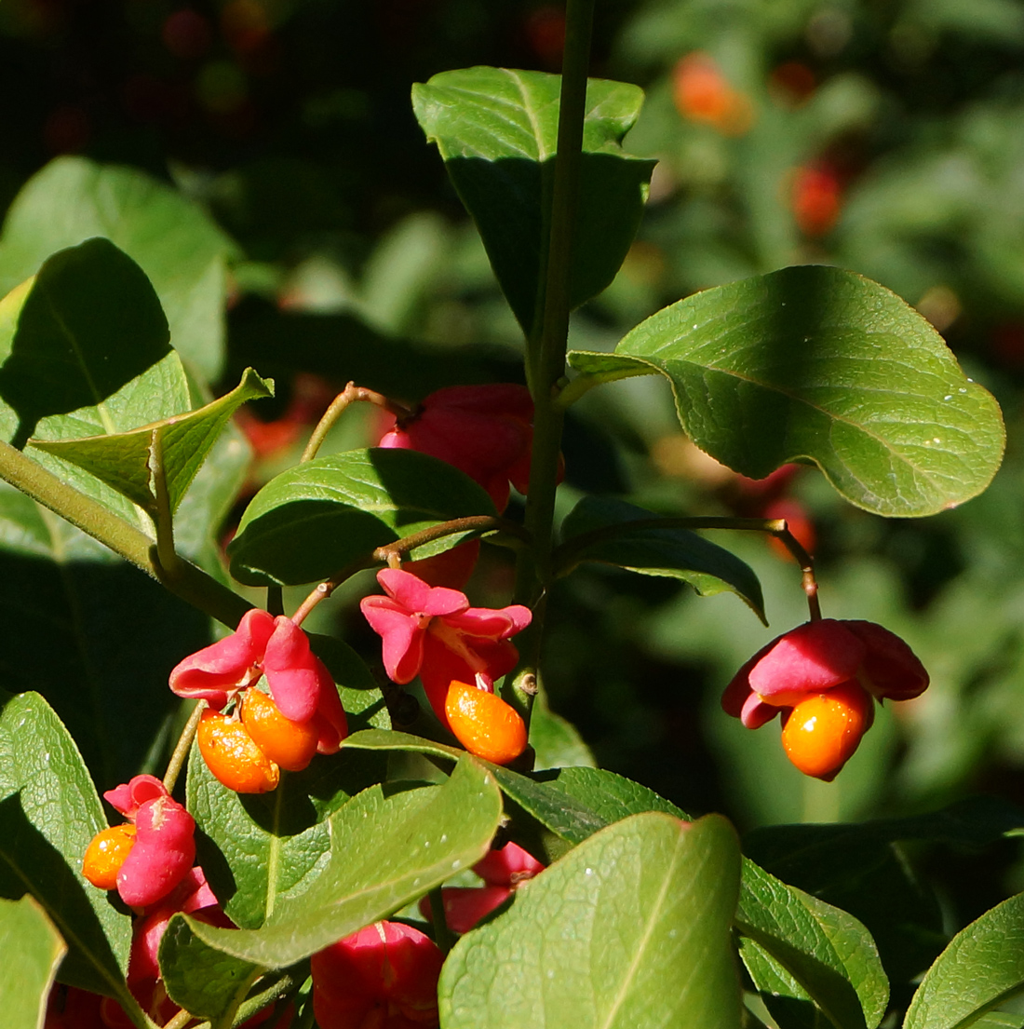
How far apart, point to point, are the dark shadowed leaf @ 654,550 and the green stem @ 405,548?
2.6 centimetres.
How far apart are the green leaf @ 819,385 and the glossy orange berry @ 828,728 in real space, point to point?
3.0 centimetres.
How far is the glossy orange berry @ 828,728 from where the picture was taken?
16.5 centimetres.
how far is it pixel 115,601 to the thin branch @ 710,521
6.1 centimetres.
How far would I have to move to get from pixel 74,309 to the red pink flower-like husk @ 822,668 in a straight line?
6.7 centimetres.
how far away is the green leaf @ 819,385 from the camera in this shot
15.0 centimetres.
